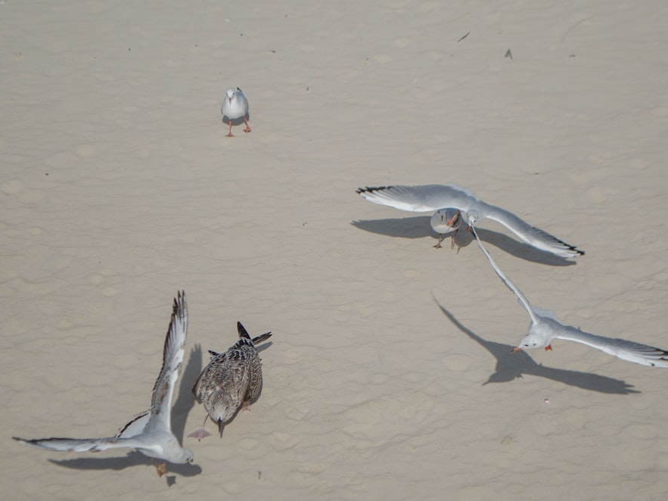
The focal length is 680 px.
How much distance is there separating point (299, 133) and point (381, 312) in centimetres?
424

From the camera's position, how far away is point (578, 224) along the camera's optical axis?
8.37m

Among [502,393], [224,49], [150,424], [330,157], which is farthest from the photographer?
[224,49]

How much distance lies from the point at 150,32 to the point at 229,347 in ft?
28.6

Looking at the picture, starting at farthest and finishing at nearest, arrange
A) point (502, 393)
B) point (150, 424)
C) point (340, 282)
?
point (340, 282), point (502, 393), point (150, 424)

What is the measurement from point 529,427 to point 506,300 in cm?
189

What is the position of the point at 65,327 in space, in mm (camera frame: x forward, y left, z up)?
(6984, 2736, -783)

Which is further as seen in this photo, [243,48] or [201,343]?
[243,48]

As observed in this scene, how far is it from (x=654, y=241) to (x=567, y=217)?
1.04m

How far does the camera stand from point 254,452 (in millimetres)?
5635

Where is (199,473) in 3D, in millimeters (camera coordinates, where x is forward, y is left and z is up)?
(5479, 1080, -1788)

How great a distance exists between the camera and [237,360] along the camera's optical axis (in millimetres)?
6014

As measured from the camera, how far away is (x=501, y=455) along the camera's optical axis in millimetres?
5509

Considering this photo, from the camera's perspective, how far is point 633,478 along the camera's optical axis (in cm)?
523

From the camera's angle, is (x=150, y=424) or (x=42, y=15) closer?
(x=150, y=424)

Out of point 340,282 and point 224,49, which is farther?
point 224,49

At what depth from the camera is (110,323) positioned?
702 centimetres

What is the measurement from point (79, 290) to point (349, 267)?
9.84 feet

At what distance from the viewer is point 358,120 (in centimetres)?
1078

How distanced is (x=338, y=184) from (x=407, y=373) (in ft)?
12.1

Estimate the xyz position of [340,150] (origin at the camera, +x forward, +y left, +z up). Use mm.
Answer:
(10070, -90, 1485)

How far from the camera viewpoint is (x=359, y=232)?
851cm

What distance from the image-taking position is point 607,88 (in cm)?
1123
